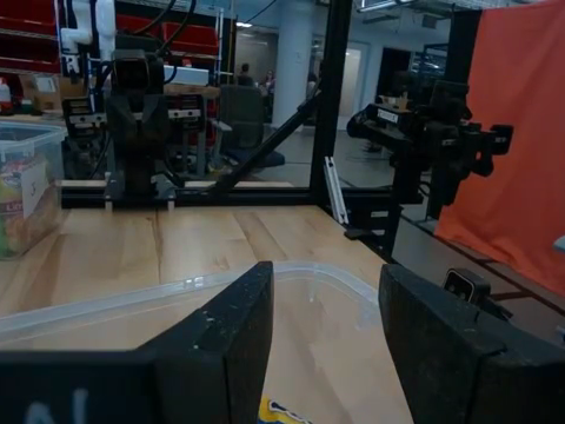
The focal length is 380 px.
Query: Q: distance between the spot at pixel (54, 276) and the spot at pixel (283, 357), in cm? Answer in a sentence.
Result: From the spot at pixel (54, 276) to the spot at pixel (283, 357) it is 30 centimetres.
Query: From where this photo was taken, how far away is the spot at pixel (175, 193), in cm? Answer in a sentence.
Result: The spot at pixel (175, 193) is at a depth of 75 centimetres.
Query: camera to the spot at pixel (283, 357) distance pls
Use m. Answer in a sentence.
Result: From the lens, the spot at pixel (283, 357) is about 0.37 metres away.
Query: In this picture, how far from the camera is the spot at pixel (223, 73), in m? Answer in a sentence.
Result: The estimated depth of the spot at pixel (223, 73) from the camera is 4.50 metres.
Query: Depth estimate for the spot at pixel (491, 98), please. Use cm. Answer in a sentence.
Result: From the viewpoint of this photo, the spot at pixel (491, 98) is 261 centimetres away.
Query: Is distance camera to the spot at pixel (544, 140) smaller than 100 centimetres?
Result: Nope.
